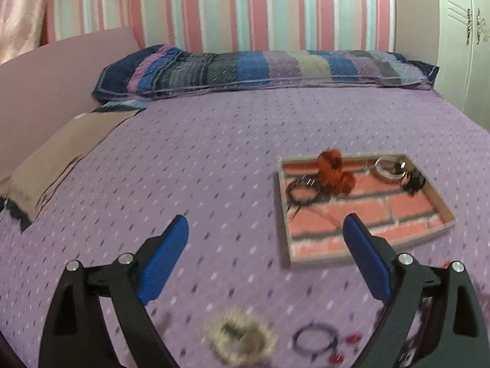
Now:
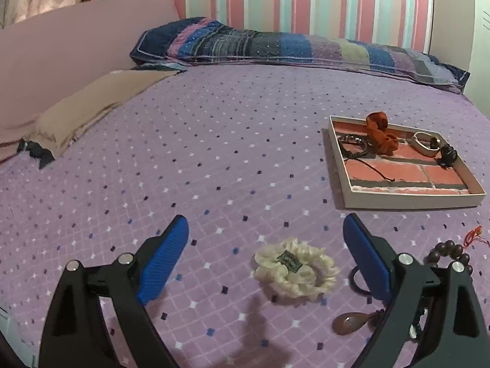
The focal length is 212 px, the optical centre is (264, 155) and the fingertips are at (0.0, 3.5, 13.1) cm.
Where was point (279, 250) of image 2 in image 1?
[223, 321]
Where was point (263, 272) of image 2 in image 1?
[209, 341]
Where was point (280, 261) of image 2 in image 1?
[223, 331]
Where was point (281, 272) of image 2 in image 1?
[224, 342]
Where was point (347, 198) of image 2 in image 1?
[290, 262]
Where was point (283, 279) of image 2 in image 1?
[224, 349]
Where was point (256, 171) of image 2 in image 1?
[204, 235]
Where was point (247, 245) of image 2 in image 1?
[198, 313]
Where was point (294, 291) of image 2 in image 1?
[232, 360]
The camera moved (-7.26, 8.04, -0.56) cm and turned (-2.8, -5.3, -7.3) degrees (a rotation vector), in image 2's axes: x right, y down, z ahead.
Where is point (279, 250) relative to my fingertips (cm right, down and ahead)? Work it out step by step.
In image 1: (223, 321)
Lens distortion: too large to triangulate
Depth by eye ≈ 22.4 cm
Right of the camera ≈ 1.7 cm
Down from the camera ≈ 10.8 cm
Offset = (right, down, depth) - fingertips = (1.7, 10.8, 22.4) - (0.0, 3.5, 13.1) = (1.7, 7.3, 9.3) cm
Is that point where the fingertips would close? no
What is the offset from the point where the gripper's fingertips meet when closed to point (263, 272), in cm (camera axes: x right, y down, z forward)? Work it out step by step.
In image 1: (209, 341)
Lens distortion: too large to triangulate
Depth by eye ≈ 19.7 cm
Right of the camera ≈ -0.1 cm
Down from the camera ≈ 12.1 cm
Offset = (right, down, depth) - fingertips = (-0.1, 12.1, 19.7) - (0.0, 3.5, 13.1) = (-0.1, 8.6, 6.6) cm
Is that point where the fingertips would close? no
